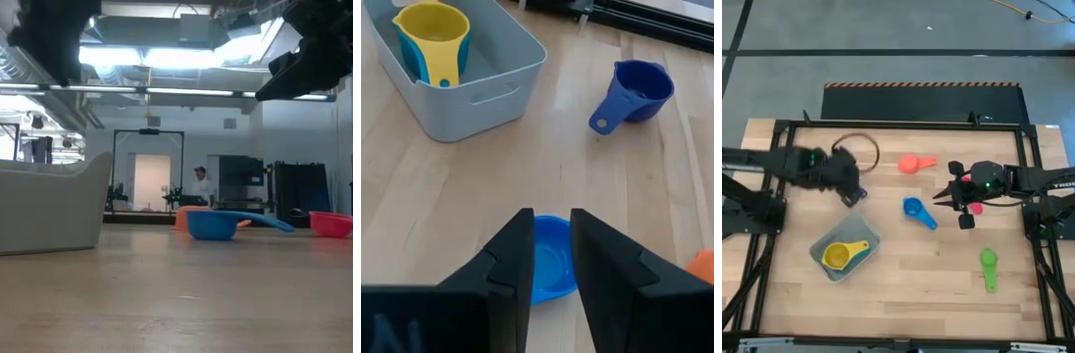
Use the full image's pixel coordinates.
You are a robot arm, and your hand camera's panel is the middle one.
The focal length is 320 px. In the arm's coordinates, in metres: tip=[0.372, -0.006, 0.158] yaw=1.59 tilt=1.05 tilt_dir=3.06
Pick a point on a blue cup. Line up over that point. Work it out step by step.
Blue cup: pixel (547, 257)
Going straight down, the gripper lands at: (491, 341)
Gap right in the picture: about 0.043 m
Gap up in the picture: about 0.063 m
Picture right, in the arm's axes = (cos(yaw), sin(yaw)) = (cos(1.59), sin(1.59)) = (-0.019, 1.000)
Picture up, in the arm's axes = (-sin(yaw), cos(yaw)) = (-1.000, -0.019)
Move = gap right * picture right + gap up * picture up = 0.043 * (-0.019, 1.000) + 0.063 * (-1.000, -0.019) = (-0.064, 0.042) m
New position = tip + move = (0.372, -0.006) + (-0.064, 0.042) = (0.308, 0.036) m
Length of the move = sqrt((-0.064)^2 + 0.042^2) = 0.077 m
Lined up already (within 0.02 m)? 0.077 >= 0.02, so no
